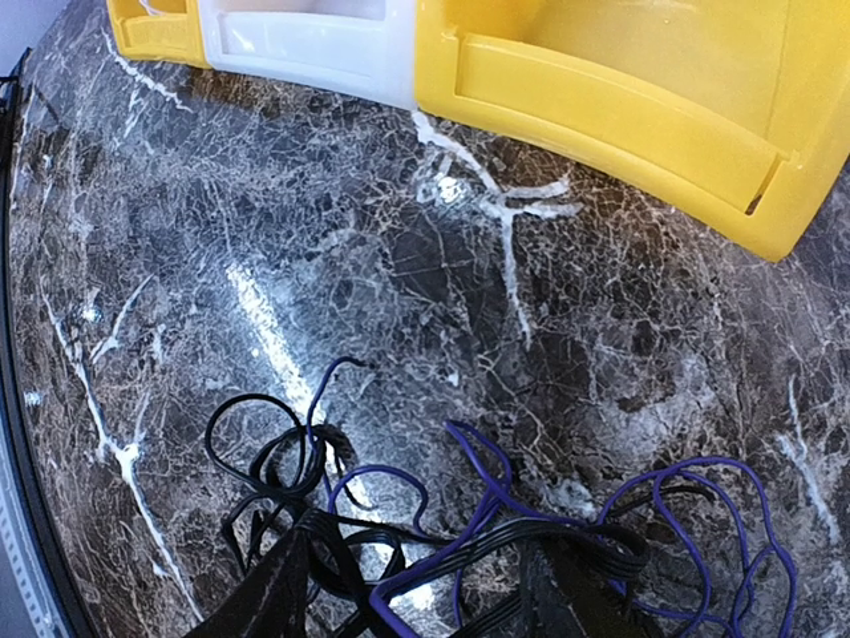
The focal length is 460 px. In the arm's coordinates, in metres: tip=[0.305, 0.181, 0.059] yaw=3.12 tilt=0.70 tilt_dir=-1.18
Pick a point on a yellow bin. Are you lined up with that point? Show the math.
Yellow bin: pixel (739, 112)
Where the gripper would land if lowered vertically: (462, 506)
Gap right in the picture ≈ 0.107 m
Gap up in the picture ≈ 0.128 m
Picture right, in the arm's axes = (cos(yaw), sin(yaw)) = (cos(3.12), sin(3.12)) = (-1.000, 0.022)
Picture up, in the arm's axes = (-sin(yaw), cos(yaw)) = (-0.022, -1.000)
Move = gap right · picture right + gap up · picture up = 0.107 · (-1.000, 0.022) + 0.128 · (-0.022, -1.000) = (-0.110, -0.126) m
New position = tip + move = (0.305, 0.181) + (-0.110, -0.126) = (0.195, 0.055) m
Length of the move = √((-0.110)² + (-0.126)²) = 0.167 m
Lined up (within 0.02 m)? 0.167 ≥ 0.02, so no
